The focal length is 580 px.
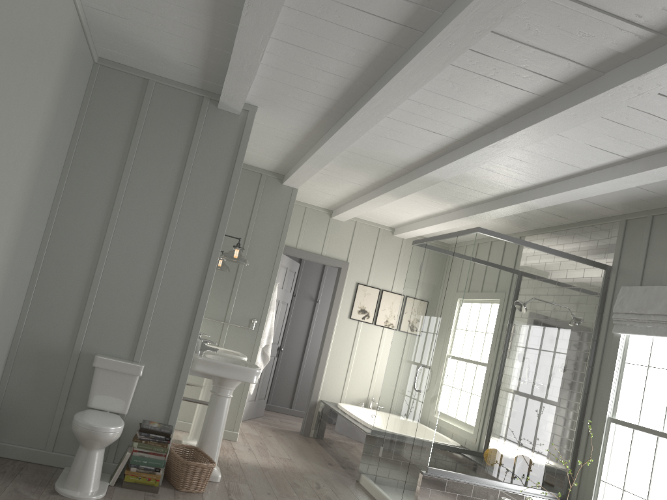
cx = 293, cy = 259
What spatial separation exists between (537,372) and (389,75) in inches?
107

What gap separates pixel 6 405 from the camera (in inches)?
149

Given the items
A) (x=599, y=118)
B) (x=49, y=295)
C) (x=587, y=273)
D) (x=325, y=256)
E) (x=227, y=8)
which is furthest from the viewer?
(x=325, y=256)

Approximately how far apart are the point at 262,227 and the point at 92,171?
2.30 meters

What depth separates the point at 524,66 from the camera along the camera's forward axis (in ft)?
9.25

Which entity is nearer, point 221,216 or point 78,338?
point 78,338

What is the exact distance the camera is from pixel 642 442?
3983mm

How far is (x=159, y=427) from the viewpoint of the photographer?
382 cm

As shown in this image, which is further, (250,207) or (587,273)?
(250,207)

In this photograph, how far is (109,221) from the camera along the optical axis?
3.99m

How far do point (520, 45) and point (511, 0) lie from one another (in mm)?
505

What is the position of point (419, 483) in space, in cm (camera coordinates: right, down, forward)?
(93, 165, 424)

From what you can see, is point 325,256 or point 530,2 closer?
point 530,2

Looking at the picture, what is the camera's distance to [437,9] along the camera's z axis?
100 inches

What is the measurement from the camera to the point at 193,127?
13.6ft

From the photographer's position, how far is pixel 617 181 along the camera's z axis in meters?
3.75

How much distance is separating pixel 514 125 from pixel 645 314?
1.87m

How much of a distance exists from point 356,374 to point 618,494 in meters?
3.48

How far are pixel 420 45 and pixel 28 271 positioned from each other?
278cm

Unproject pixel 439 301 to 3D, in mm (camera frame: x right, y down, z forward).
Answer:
(1221, 350, 4791)

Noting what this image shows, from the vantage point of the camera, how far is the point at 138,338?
3.99 metres

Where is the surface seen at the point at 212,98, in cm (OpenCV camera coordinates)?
(-58, -117, 418)

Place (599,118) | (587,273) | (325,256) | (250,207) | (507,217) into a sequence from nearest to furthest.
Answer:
(599,118) < (587,273) < (507,217) < (250,207) < (325,256)
